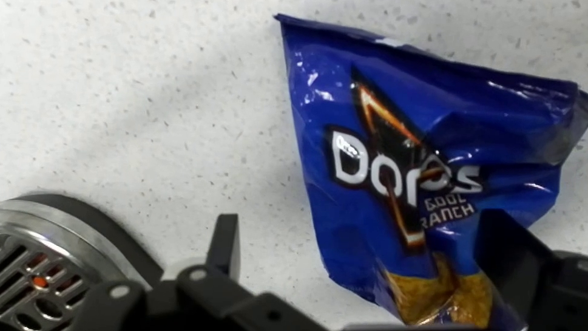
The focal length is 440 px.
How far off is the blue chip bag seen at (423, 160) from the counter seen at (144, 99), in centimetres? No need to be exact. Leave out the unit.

15

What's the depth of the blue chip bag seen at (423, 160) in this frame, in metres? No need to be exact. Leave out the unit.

0.15

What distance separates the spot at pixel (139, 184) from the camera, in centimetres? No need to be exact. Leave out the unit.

26

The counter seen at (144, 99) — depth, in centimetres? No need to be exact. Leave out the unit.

23

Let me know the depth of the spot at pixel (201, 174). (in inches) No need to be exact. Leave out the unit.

10

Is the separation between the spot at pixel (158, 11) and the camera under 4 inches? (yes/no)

No.

